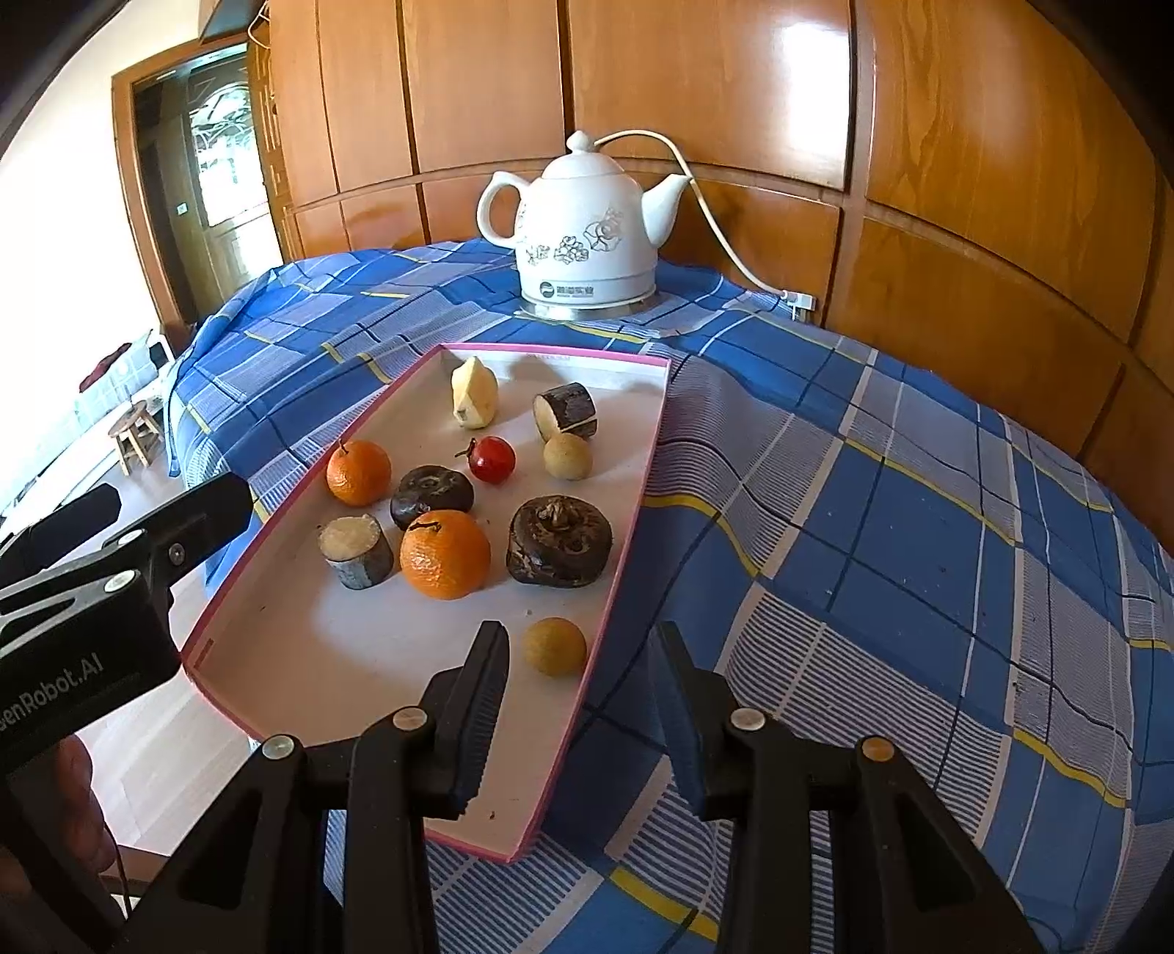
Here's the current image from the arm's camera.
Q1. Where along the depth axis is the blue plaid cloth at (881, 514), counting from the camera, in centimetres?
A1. approximately 23.9 centimetres

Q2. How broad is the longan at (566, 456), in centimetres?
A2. approximately 2.7 centimetres

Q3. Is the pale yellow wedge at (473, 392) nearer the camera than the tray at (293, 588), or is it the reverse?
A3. the tray

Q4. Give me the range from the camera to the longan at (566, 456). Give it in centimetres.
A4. approximately 24.1 centimetres

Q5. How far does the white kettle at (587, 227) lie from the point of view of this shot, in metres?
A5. approximately 0.355 metres

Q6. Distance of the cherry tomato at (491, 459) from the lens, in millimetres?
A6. approximately 243 millimetres

